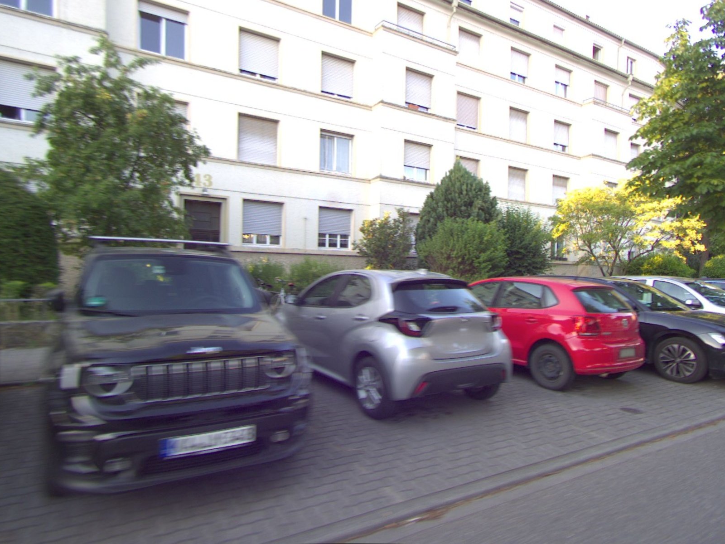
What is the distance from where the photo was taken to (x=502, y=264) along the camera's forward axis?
16471 mm

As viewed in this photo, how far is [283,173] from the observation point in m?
17.1

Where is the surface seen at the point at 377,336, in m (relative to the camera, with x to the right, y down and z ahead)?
(0.15, 0.62, 4.48)

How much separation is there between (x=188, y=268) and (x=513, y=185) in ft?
74.1

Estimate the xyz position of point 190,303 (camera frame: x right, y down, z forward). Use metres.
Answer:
(-1.41, 0.25, 3.62)

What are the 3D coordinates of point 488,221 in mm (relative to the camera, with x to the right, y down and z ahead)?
(3953, -1534, 14105)

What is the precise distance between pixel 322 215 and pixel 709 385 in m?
14.1

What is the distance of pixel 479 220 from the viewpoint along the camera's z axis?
15.3 meters

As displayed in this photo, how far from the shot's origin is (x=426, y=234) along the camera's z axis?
15656mm

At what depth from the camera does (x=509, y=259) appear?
16.3m

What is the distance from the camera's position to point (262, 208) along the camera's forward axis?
55.5ft

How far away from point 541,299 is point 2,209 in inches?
371

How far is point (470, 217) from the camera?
51.0 feet

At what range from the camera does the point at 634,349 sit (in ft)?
19.9

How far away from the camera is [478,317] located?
4.80m

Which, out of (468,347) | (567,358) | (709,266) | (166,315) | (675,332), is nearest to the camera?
(166,315)

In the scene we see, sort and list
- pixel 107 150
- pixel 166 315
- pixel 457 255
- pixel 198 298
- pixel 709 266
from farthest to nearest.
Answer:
pixel 709 266 → pixel 457 255 → pixel 107 150 → pixel 198 298 → pixel 166 315

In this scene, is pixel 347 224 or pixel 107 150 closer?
pixel 107 150

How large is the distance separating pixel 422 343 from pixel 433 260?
10595 millimetres

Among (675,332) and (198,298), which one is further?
(675,332)

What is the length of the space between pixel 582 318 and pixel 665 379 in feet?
6.94

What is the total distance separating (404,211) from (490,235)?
3.60 meters

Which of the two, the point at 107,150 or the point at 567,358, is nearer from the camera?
the point at 567,358
